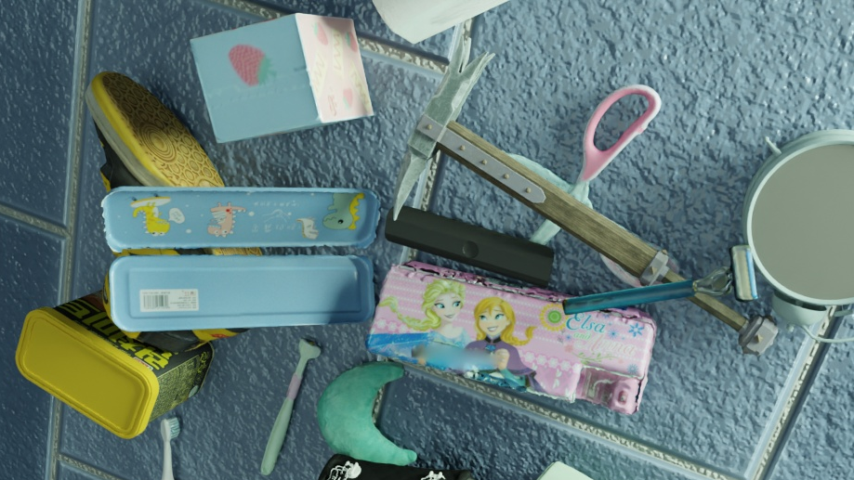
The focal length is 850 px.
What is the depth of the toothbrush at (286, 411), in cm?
80.0
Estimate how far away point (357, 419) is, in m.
0.756
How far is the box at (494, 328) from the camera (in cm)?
68.8
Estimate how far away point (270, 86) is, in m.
0.616
